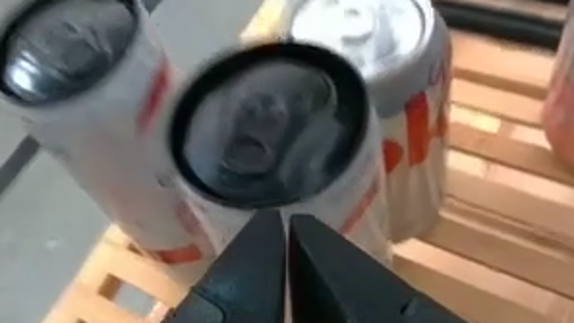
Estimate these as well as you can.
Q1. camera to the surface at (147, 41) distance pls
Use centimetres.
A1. 19.4 centimetres

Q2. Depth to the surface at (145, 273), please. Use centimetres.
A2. 31.8 centimetres

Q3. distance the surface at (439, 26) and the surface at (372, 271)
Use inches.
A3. 6.0 inches

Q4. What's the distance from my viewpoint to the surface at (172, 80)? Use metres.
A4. 0.211 metres

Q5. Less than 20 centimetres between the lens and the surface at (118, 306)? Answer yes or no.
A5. no

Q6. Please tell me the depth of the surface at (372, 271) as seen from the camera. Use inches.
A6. 3.2 inches

